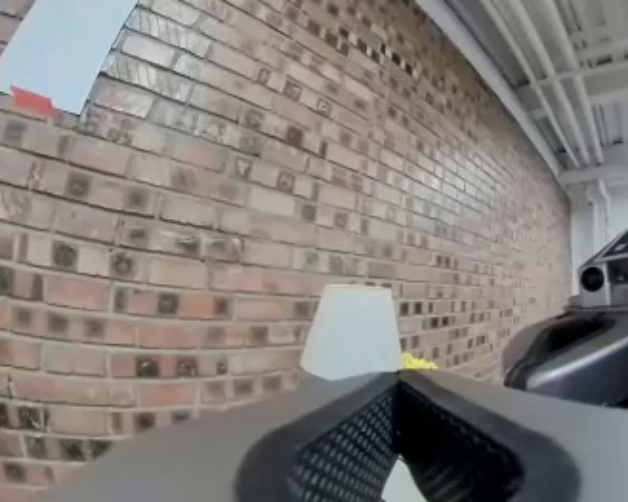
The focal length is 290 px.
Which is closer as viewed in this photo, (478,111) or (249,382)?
(249,382)

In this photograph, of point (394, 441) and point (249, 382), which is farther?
point (249, 382)

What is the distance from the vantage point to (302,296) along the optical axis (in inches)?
28.40

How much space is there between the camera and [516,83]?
73.21 inches

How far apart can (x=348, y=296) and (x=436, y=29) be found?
1.336 metres

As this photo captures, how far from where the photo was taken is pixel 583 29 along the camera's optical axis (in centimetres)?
107.0

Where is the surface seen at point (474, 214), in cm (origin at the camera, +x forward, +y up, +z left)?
(119.7, 16.5, -74.3)

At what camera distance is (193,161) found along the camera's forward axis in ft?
1.897

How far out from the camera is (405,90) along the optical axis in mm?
929

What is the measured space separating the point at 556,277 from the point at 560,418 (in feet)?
10.191

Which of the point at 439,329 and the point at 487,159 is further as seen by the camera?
the point at 487,159

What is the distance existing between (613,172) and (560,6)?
1.999 metres

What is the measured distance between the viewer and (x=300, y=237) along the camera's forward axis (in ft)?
2.354

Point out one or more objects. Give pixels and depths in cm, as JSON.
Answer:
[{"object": "lamp", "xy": [352, 329], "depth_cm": 53.0}]

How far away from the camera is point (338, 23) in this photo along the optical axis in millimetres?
756

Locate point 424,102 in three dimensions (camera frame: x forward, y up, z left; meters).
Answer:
(0.991, 0.595, -0.418)

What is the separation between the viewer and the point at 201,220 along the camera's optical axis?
0.592 meters

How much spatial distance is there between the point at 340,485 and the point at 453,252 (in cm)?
116.4
